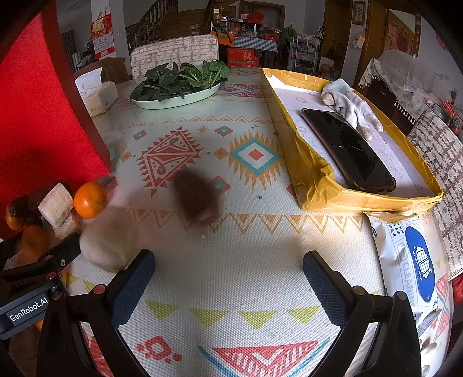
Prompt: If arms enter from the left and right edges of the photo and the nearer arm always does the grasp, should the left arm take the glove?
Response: no

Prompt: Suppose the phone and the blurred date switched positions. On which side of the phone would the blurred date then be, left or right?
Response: right

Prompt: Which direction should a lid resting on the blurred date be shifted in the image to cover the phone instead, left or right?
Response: right

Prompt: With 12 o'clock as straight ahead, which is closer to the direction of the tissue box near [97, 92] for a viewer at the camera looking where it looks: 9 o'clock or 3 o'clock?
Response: 9 o'clock

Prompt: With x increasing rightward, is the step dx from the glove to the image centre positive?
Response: no

